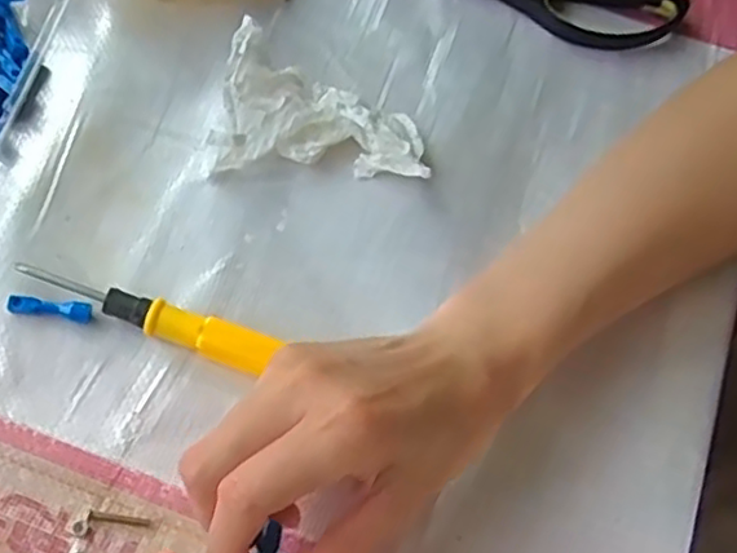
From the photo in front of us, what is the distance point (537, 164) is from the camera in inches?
16.57

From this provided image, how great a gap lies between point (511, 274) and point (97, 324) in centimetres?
18.5

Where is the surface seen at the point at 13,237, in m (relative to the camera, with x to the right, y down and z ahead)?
(-0.169, -0.019, 0.359)

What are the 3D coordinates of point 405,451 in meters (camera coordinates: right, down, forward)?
(0.012, 0.060, 0.271)

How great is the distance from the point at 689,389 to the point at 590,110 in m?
0.156

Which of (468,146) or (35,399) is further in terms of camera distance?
(468,146)

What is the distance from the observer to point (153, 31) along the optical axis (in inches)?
16.48

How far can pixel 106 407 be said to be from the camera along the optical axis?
0.336 meters

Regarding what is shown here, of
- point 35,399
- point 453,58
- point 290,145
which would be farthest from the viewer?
point 453,58

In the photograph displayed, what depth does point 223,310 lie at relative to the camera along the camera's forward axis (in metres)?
0.360

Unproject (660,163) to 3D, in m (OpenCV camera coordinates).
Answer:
(0.127, -0.049, 0.373)

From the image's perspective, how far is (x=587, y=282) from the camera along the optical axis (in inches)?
13.25

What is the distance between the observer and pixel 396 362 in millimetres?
297

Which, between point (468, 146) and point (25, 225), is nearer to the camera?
point (25, 225)

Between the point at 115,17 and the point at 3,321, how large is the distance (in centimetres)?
17.5

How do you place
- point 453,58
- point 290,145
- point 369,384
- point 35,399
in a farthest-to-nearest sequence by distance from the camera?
point 453,58 > point 290,145 > point 35,399 > point 369,384

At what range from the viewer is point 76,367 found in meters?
0.341

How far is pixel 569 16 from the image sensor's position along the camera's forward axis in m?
0.466

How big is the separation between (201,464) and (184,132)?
0.647 feet

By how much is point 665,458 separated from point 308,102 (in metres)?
0.228

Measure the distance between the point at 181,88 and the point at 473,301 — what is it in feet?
0.625

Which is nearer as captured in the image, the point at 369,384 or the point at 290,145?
the point at 369,384

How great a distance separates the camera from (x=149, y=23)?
0.419 m
